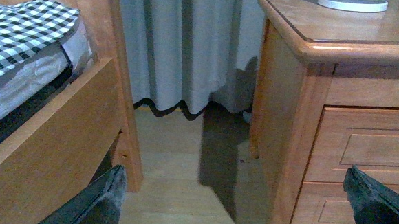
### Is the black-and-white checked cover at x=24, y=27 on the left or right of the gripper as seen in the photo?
left

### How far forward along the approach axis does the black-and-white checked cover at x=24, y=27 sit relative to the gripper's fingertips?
31.2 centimeters

